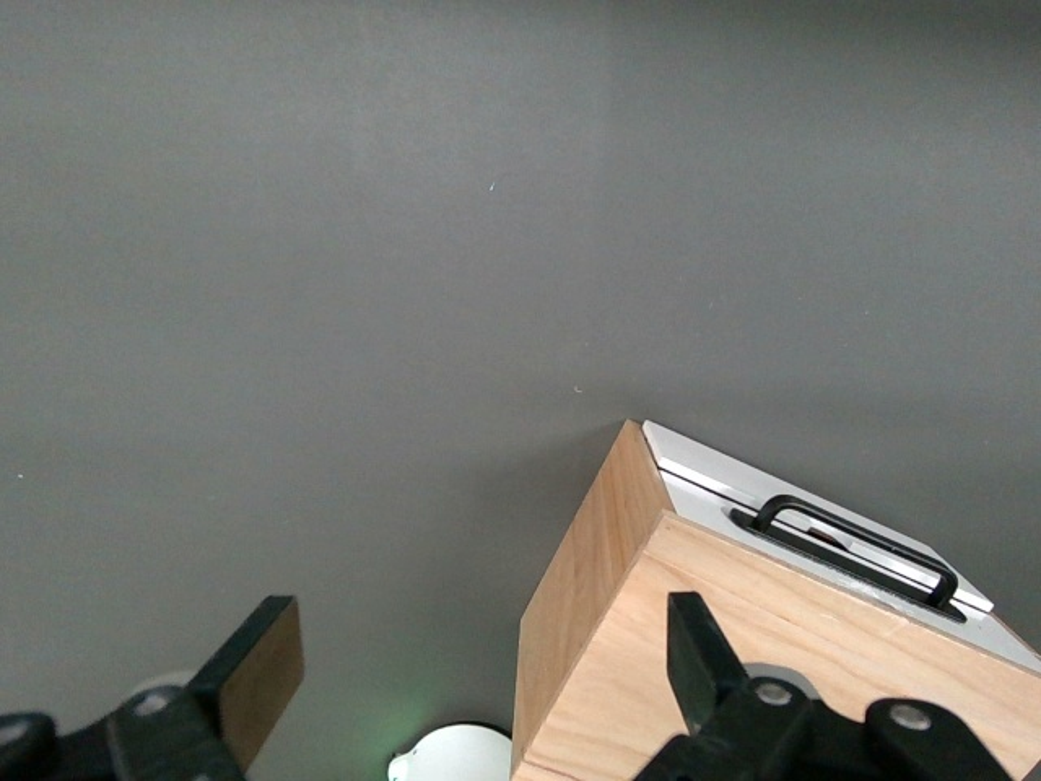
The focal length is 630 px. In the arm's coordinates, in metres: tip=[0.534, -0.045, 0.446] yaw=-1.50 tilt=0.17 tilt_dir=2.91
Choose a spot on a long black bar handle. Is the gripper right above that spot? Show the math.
Long black bar handle: at (783, 503)
Spot straight below the gripper: (537, 346)
Gap right in the image ≈ 0.190 m
Gap up in the image ≈ -0.097 m
Image right, in the arm's axes = (cos(yaw), sin(yaw)) = (cos(-1.50), sin(-1.50)) = (0.071, -0.997)
Image up, in the arm's axes = (-sin(yaw), cos(yaw)) = (0.997, 0.071)
Move = gap right × image right + gap up × image up = 0.190 × (0.071, -0.997) + (-0.097) × (0.997, 0.071) = (-0.083, -0.196) m
New position = tip + move = (0.534, -0.045) + (-0.083, -0.196) = (0.451, -0.241) m
Distance to move = √((-0.083)² + (-0.196)²) = 0.213 m
Lined up (within 0.02 m)? 0.213 ≥ 0.02, so no
